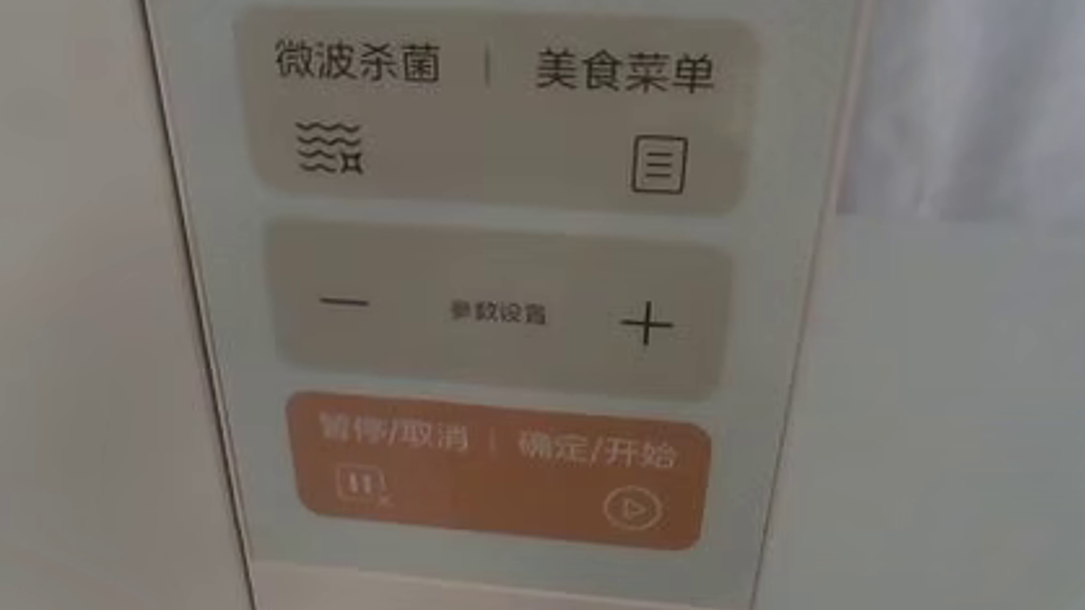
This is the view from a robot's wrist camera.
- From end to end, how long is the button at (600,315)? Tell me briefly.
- The object referred to as the button at (600,315) is roughly 58 mm long.
